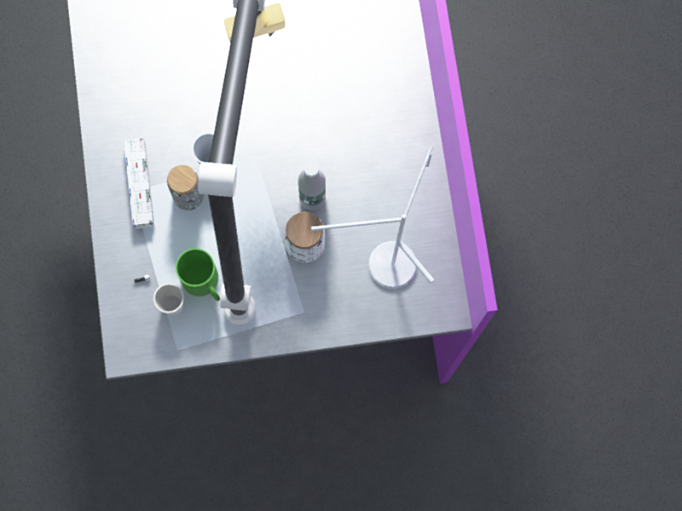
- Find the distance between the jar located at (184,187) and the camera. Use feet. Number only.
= 9.5
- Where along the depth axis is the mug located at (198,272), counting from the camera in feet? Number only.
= 9.9
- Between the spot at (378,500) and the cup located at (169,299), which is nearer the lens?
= cup located at (169,299)
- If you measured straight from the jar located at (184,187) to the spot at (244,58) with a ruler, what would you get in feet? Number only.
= 1.8
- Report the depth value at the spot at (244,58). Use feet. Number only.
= 7.9
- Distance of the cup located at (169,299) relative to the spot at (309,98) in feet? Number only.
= 1.8
